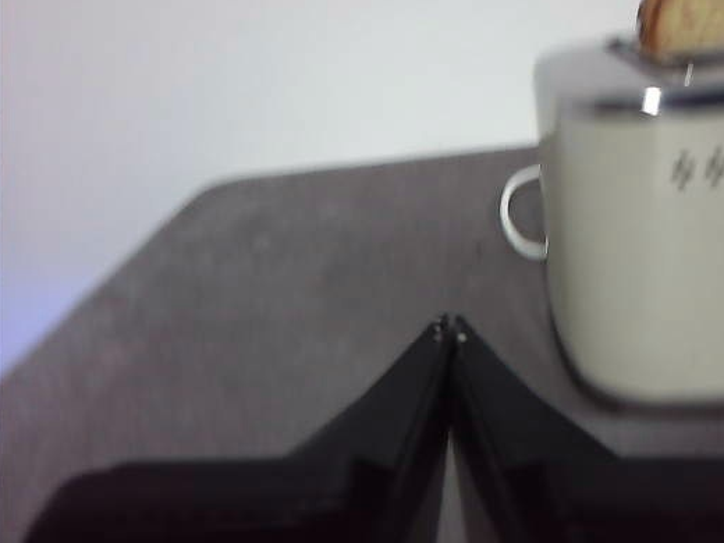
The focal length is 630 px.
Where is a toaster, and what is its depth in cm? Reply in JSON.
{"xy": [717, 252], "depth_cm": 28.7}
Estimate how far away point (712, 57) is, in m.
0.303
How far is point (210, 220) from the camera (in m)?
0.702
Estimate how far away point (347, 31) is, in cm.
74.8
